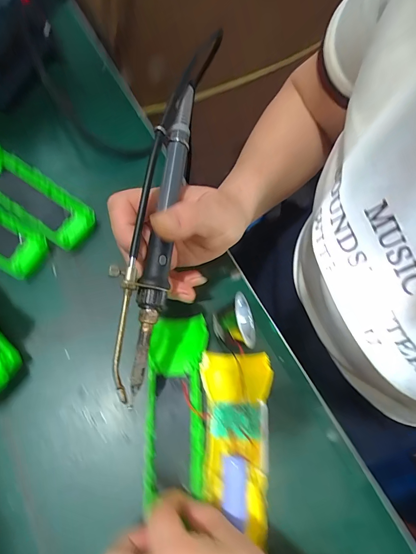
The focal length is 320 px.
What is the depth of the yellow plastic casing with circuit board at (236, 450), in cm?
24.6
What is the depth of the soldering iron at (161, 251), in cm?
20.7
